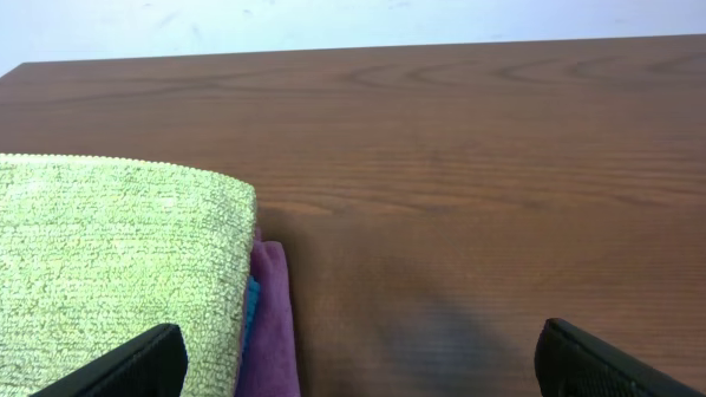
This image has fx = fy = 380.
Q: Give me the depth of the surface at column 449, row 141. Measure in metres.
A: 0.394m
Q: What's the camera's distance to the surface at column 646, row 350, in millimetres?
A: 225mm
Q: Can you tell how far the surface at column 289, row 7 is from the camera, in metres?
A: 0.580m
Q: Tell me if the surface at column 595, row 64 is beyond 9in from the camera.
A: Yes
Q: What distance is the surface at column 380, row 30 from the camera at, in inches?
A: 23.4in
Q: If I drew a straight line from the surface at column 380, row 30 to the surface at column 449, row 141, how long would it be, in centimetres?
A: 29.0cm
